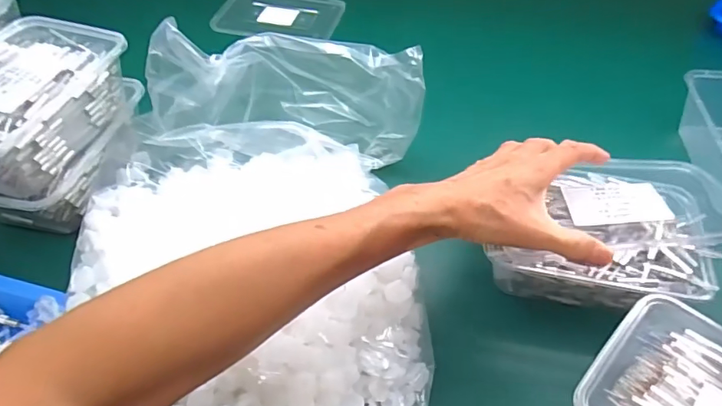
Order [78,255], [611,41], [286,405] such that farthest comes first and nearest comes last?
[611,41], [78,255], [286,405]

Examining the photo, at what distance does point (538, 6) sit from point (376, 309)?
69.5 centimetres

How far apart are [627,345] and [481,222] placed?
131 millimetres

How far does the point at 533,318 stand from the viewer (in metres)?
0.435

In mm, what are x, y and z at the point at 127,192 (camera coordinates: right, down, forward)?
(-208, -9, 460)

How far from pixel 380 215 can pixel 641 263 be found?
0.210 metres

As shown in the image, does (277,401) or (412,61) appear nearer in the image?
(277,401)

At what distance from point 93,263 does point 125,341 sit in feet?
0.710

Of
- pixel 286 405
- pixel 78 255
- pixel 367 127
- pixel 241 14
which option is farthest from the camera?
pixel 241 14

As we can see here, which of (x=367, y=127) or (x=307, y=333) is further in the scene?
(x=367, y=127)

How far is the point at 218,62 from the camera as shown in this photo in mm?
439

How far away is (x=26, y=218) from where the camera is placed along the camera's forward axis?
1.529 feet

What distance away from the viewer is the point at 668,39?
769 mm

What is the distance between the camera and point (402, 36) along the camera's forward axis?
864 mm

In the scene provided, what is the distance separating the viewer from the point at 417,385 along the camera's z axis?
1.174 ft

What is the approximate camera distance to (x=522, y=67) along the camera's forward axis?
0.866 metres

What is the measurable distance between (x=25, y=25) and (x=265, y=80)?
0.746 ft

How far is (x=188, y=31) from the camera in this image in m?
1.032

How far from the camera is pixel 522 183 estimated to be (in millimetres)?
337

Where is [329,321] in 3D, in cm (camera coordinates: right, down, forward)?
(-2.1, 8.1, 34.5)

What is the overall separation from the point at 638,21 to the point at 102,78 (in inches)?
30.37

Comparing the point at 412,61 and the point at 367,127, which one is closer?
the point at 412,61

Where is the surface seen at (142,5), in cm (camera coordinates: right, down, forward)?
(-40.8, -36.9, 96.5)
